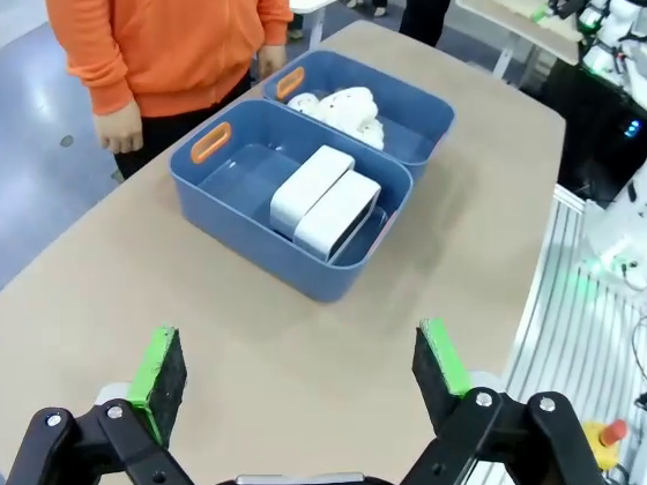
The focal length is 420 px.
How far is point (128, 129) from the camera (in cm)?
63.4
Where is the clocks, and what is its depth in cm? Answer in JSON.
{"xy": [310, 184], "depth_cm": 52.1}
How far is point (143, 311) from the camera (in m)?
0.480
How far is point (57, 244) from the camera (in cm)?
52.1
